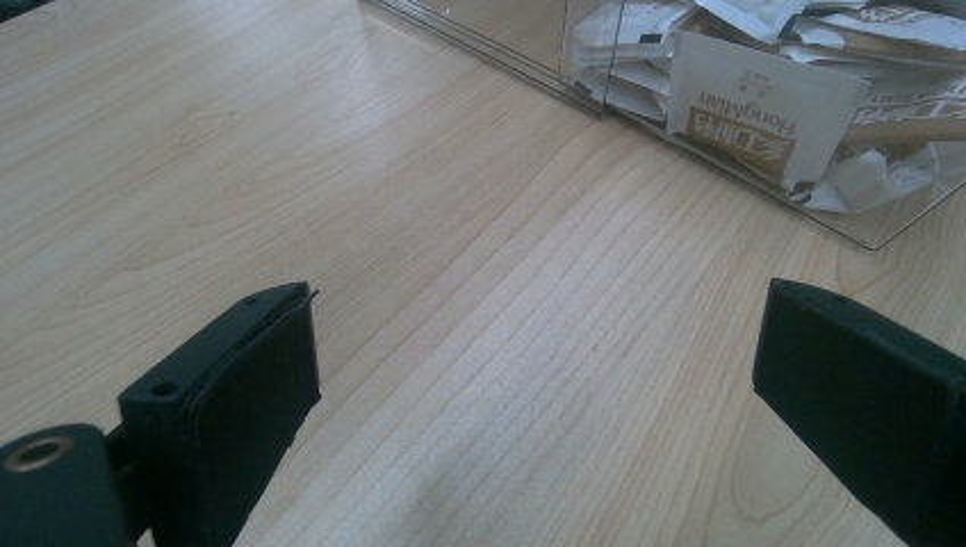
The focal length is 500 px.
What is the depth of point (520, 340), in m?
0.183
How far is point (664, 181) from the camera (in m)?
0.224
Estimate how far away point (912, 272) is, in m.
0.195
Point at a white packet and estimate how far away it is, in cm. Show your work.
Location: (766, 108)
Edge pixels: (670, 91), (839, 137)
Span in pixels = sqrt((839 - 670)^2 + (137 - 91)^2) = 175 px
Actual span: about 6.6 cm
Distance = focal length * actual span / span in pixels = 500 * 6.6 / 175 = 18.9 cm
